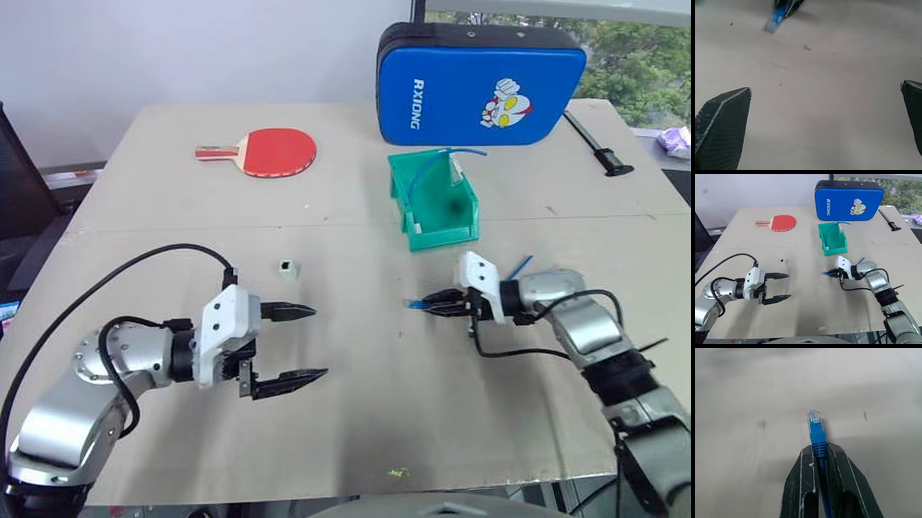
Report the depth value at the plug at 775,21.
[a] 8.8 inches
[b] 6.0 inches
a
Could you estimate how far the spot at 813,39 is from the camera?
[a] 8.4 inches
[b] 12.2 inches
[c] 3.9 inches
[d] 5.7 inches
a
For the spot at 905,41 and the spot at 817,114, which is farther from the camera?
[a] the spot at 905,41
[b] the spot at 817,114
a
Who is nearer to the camera, the spot at 791,63 or the spot at 779,158?
[a] the spot at 779,158
[b] the spot at 791,63
a
How far away does the spot at 832,62 sit from the point where this was shot?
[a] 7.8 inches
[b] 29.6 inches
[c] 15.2 inches
a
How far off is the spot at 740,155 from whoever took this picture?
[a] 6.1 inches
[b] 1.9 inches
[c] 1.0 inches
[d] 3.4 inches
d
Please estimate how far the plug at 775,21 lies from the spot at 779,158.
[a] 5.6 inches
[b] 12.3 inches
a
Between the spot at 817,114 and the spot at 791,63, what's the distance?
[a] 5.1 inches
[b] 3.3 inches
[c] 2.2 inches
c
